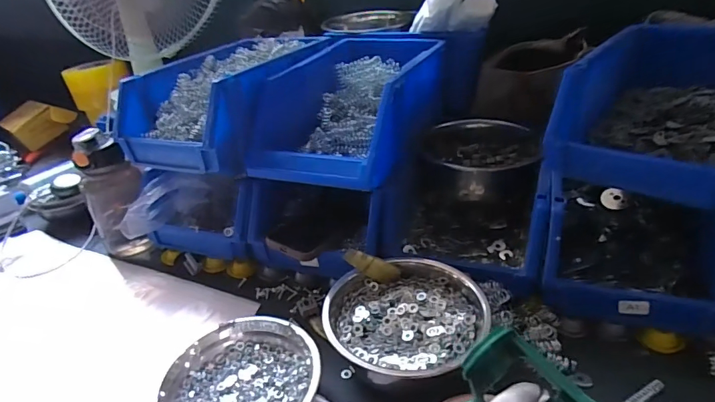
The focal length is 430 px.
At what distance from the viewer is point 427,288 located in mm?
539

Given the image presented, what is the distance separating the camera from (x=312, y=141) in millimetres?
700

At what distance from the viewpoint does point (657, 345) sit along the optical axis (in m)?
0.51

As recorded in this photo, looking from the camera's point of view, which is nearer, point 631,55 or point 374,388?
point 374,388

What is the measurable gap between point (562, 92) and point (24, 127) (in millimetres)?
1311

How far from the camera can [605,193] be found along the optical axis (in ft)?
2.37

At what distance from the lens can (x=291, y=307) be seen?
0.61 meters

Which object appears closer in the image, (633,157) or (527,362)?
(527,362)

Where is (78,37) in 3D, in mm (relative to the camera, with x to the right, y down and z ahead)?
(-511, -300, 791)

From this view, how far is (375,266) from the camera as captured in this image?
0.55 metres

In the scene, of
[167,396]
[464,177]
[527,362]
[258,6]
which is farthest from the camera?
[258,6]

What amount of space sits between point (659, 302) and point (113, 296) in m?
0.73

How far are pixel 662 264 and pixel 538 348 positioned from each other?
20.5cm

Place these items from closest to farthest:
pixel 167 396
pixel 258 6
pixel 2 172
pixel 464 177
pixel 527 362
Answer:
1. pixel 527 362
2. pixel 167 396
3. pixel 464 177
4. pixel 258 6
5. pixel 2 172

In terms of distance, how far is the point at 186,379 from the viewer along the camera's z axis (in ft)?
1.57

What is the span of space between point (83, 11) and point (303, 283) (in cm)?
65.3

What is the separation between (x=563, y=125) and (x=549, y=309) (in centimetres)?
22.9

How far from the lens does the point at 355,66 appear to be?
763 millimetres

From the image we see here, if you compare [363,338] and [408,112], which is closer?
[363,338]

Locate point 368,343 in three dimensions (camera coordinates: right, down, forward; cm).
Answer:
(1.2, 15.8, 47.7)

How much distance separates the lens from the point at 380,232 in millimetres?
589

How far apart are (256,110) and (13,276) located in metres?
0.50

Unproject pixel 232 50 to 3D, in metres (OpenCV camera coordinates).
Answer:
(-0.229, -0.275, 0.788)
